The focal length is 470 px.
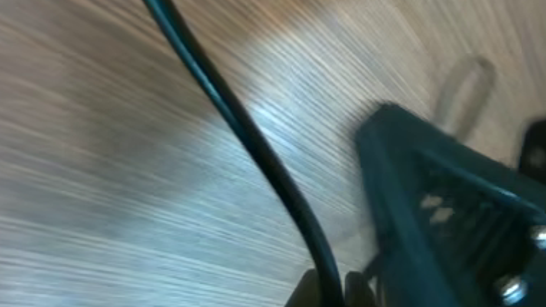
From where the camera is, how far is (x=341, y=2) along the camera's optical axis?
218 mm

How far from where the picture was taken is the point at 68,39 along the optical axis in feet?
0.536

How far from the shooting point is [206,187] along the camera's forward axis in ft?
0.745

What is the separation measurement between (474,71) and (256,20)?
187 mm

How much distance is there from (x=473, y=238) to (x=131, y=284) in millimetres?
159

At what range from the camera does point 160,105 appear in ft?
0.634

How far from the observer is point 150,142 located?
0.654 feet

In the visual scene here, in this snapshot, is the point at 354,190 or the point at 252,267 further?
the point at 354,190

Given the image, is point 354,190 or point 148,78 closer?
point 148,78

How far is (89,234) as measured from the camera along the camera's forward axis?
0.205 m

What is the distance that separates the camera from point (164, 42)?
18.2 cm

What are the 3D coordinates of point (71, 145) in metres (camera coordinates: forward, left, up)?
(0.182, 0.073, 0.003)

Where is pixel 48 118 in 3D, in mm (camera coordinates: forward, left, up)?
(173, 77, 13)

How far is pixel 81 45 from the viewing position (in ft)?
0.547

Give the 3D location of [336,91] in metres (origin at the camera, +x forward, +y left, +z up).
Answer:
(0.245, -0.034, 0.033)

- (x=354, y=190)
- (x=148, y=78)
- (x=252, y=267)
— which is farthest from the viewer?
(x=354, y=190)

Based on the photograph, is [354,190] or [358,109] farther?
[354,190]

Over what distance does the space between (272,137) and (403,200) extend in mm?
113

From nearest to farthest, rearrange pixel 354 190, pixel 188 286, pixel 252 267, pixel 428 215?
pixel 428 215 → pixel 188 286 → pixel 252 267 → pixel 354 190

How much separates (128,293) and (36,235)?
0.187ft

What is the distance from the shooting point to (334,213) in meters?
0.294

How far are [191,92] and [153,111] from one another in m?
0.017

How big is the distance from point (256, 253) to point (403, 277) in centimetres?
14.5
